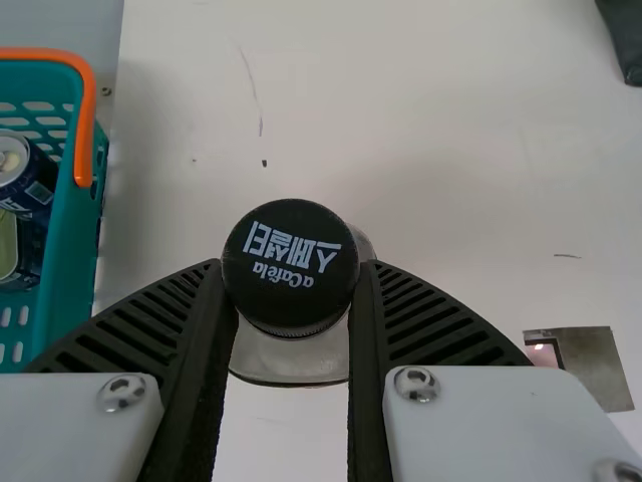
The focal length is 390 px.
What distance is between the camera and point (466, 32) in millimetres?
387

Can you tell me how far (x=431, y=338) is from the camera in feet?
0.291

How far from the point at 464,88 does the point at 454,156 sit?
0.244 ft

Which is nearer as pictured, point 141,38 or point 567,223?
point 567,223

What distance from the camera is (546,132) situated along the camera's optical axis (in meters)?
0.351

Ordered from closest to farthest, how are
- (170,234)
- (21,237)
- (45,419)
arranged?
(45,419) → (170,234) → (21,237)

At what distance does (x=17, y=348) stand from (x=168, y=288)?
335 millimetres

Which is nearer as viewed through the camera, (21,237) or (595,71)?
(21,237)

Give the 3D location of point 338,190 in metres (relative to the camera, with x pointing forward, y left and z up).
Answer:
(0.323, -0.014, 0.037)

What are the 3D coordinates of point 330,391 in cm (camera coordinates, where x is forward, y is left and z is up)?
(27.1, -0.7, -10.8)

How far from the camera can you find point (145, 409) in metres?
0.064

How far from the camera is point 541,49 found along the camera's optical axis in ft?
1.258

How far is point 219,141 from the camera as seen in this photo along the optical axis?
13.12 inches

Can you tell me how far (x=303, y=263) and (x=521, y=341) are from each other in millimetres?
246

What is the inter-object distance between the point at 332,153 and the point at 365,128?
0.129 feet

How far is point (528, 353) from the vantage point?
28.6 centimetres

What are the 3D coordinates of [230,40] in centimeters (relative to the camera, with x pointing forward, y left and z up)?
(36.9, 8.6, 18.4)

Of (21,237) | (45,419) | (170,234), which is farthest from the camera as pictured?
(21,237)

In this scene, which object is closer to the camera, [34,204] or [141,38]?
[34,204]

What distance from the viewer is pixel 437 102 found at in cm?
35.7

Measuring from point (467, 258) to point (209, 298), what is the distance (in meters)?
0.252

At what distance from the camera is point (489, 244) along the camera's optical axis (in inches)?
12.32

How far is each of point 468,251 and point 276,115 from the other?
19.9 cm
